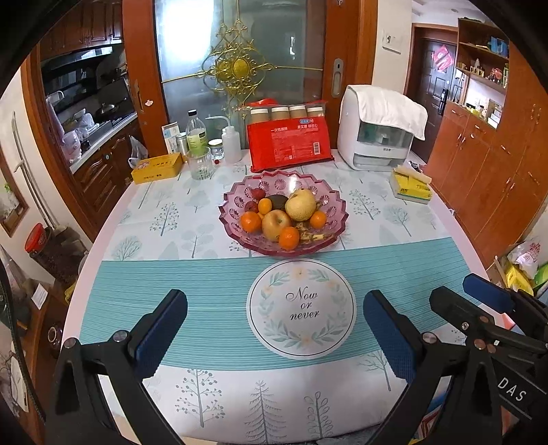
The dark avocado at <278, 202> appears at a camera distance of 47.5 cm.
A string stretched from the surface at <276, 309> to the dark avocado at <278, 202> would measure 23.5 cm.
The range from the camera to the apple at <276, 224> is 42.8 cm.
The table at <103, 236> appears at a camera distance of 47.7 cm.
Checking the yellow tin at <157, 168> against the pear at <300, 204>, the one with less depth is the pear.
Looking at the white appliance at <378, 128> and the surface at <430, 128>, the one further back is the surface at <430, 128>.
